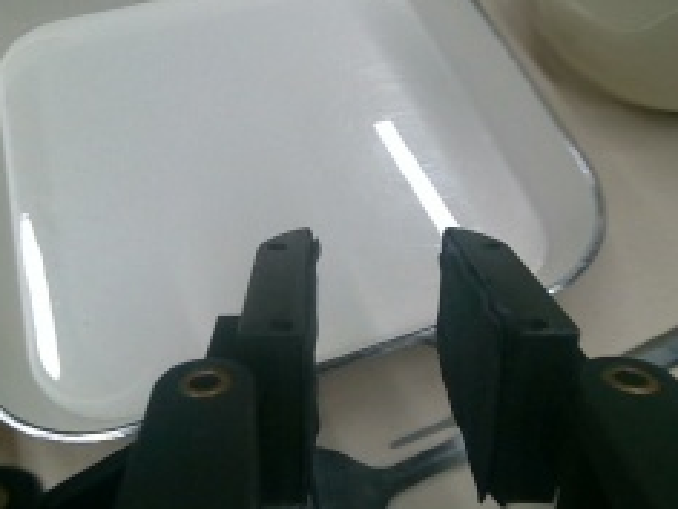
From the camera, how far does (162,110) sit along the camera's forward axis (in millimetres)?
183

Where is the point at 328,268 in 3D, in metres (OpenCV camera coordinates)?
(-0.003, 0.004, 0.161)

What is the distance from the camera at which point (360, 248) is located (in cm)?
16.4

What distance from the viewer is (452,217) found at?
0.560 feet

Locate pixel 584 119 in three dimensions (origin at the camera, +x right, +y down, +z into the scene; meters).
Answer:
(0.074, -0.041, 0.189)

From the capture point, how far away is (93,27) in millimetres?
199

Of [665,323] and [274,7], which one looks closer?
[665,323]

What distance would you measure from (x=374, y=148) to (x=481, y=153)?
0.03 meters

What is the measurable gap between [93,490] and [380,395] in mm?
89

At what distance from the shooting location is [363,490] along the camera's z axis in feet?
0.45

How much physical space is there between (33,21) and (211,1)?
58 mm

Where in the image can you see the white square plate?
(219,142)

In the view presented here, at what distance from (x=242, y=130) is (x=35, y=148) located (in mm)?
59

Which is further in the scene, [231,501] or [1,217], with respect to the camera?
[1,217]

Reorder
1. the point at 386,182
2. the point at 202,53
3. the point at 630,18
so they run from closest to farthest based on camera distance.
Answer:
the point at 630,18, the point at 386,182, the point at 202,53

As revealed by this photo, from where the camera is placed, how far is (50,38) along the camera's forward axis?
0.20 meters

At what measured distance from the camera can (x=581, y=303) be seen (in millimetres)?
160

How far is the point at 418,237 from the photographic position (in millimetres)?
167
